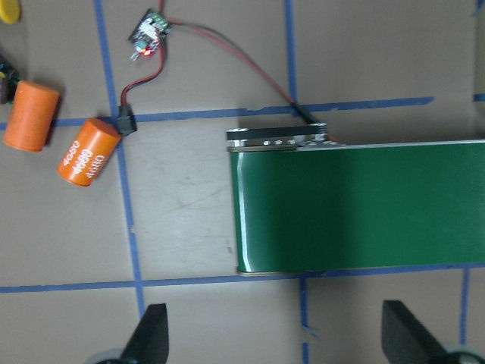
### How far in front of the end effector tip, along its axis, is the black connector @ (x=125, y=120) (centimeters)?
Around 29.9cm to go.

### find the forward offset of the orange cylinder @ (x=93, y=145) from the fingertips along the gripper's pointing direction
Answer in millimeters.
272mm from the fingertips.

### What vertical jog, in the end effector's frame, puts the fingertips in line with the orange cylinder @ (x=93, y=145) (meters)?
It's 0.072m up in the gripper's frame.

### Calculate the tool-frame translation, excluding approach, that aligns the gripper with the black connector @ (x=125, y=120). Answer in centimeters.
It's 16.6cm left and 10.4cm up in the gripper's frame.

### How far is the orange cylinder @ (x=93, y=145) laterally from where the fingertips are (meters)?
It's 0.197m left.

